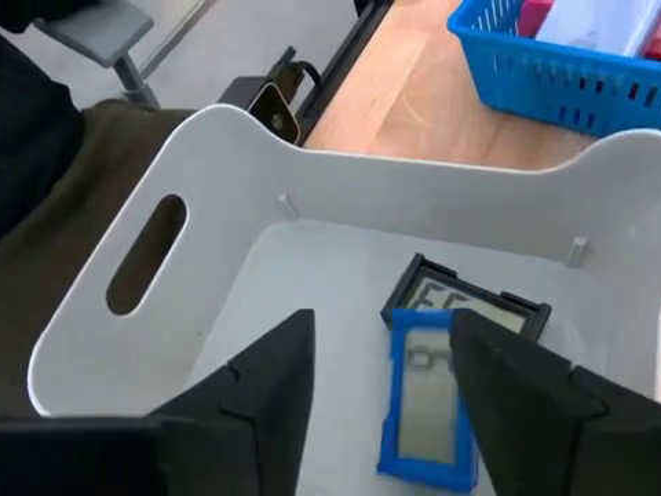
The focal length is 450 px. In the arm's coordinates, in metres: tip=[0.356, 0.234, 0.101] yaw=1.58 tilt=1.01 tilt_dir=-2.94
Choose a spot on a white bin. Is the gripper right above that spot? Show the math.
White bin: pixel (311, 222)
Going straight down, the gripper lands at: (426, 407)
Gap right in the picture: about -0.052 m
Gap up in the picture: about 0.105 m
Picture right, in the arm's axes = (cos(yaw), sin(yaw)) = (cos(1.58), sin(1.58)) = (-0.009, 1.000)
Picture up, in the arm's axes = (-sin(yaw), cos(yaw)) = (-1.000, -0.009)
Move = gap right * picture right + gap up * picture up = -0.052 * (-0.009, 1.000) + 0.105 * (-1.000, -0.009) = (-0.105, -0.053) m
Goal = tip + move = (0.356, 0.234) + (-0.105, -0.053) = (0.251, 0.181) m
Distance to move = sqrt((-0.105)^2 + (-0.053)^2) = 0.118 m
Lined up (within 0.02 m)? 0.118 >= 0.02, so no
